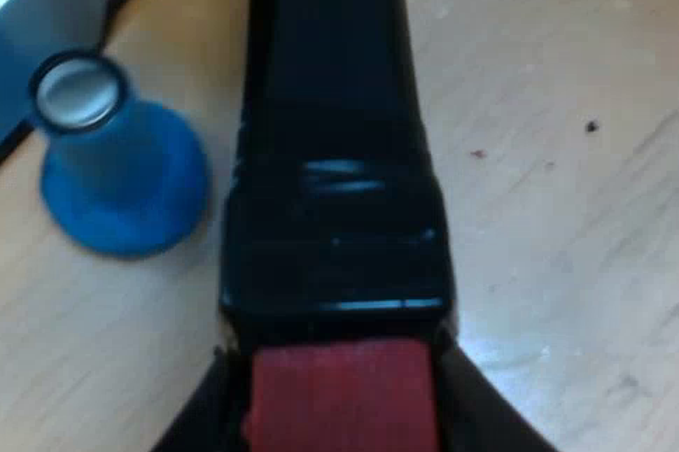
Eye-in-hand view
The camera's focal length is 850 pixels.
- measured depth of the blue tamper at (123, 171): 22.6 centimeters
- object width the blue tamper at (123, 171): 4.6 centimeters
